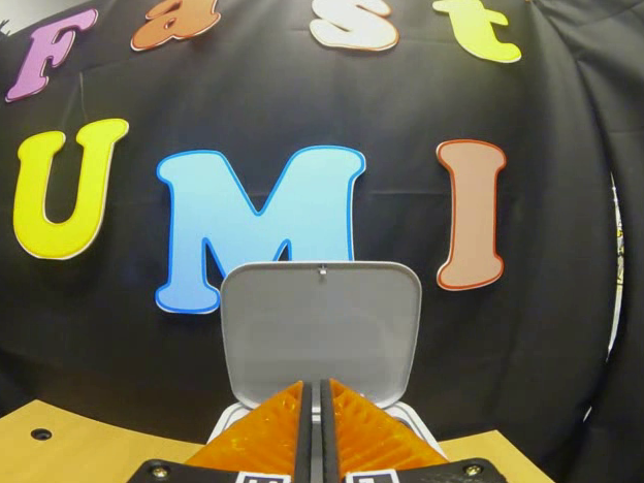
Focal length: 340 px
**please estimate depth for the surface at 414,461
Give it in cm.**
about 7.4 cm

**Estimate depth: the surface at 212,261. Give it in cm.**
about 48.9 cm

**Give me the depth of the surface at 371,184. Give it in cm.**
about 51.5 cm

